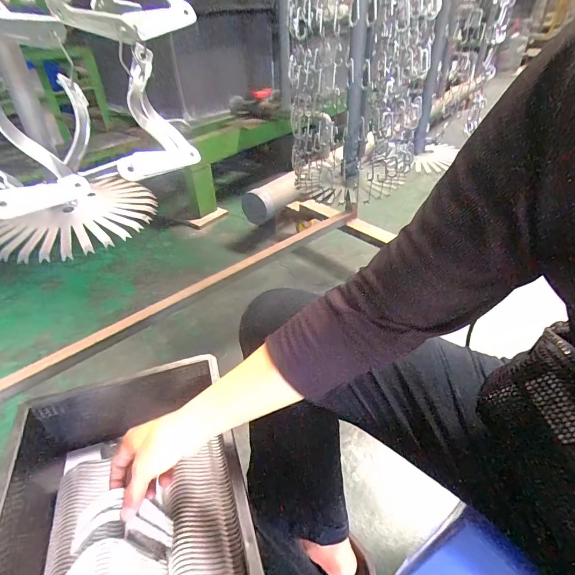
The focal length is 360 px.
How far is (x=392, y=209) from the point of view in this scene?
1.087 m

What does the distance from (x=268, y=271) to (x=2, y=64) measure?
0.881 meters

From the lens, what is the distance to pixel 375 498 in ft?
2.185

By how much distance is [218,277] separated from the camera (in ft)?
2.918

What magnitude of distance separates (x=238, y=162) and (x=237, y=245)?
24.37 inches

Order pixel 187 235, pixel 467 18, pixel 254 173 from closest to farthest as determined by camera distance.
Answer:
pixel 467 18 < pixel 187 235 < pixel 254 173

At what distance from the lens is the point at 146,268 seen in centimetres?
121.8

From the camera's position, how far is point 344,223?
1155mm

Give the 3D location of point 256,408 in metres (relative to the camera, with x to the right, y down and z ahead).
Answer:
(-0.032, 0.125, 0.368)

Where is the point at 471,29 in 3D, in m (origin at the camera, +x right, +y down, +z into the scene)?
(0.305, -0.428, 0.589)

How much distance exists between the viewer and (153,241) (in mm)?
1329

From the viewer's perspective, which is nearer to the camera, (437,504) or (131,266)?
(437,504)

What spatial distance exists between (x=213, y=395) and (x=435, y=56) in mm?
659

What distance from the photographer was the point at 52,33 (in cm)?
26.9

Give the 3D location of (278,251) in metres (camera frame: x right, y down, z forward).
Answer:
(-0.026, -0.102, 0.998)

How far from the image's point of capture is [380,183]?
61.5cm

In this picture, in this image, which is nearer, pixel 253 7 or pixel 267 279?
pixel 267 279

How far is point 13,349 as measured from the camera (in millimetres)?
962

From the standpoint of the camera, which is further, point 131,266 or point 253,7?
point 253,7

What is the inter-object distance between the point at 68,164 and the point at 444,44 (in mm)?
629

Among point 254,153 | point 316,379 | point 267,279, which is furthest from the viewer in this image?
point 254,153

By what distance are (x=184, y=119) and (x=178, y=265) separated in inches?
24.52

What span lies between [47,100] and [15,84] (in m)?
0.027
